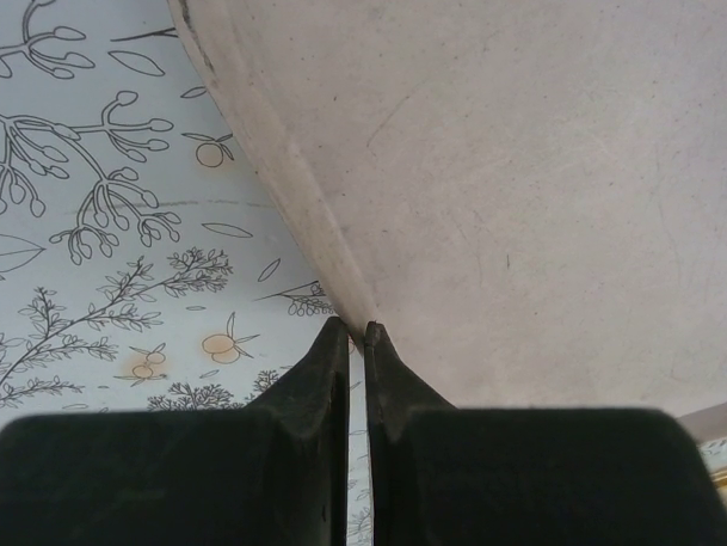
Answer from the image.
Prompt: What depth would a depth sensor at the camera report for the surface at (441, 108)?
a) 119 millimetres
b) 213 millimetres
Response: a) 119 millimetres

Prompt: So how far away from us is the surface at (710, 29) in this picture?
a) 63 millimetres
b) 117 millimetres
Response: b) 117 millimetres

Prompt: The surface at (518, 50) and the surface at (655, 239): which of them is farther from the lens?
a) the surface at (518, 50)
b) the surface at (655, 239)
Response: b) the surface at (655, 239)

